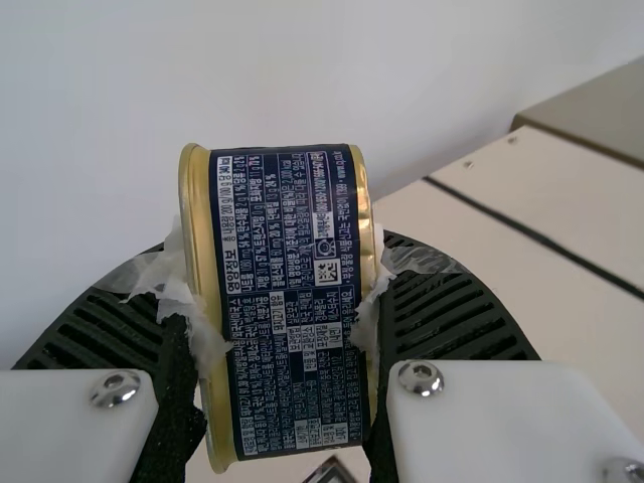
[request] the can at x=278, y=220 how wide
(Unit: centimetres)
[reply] 4.1 cm
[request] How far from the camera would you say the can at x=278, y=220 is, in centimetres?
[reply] 9.8 cm
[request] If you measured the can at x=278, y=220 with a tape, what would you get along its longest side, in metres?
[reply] 0.082 m
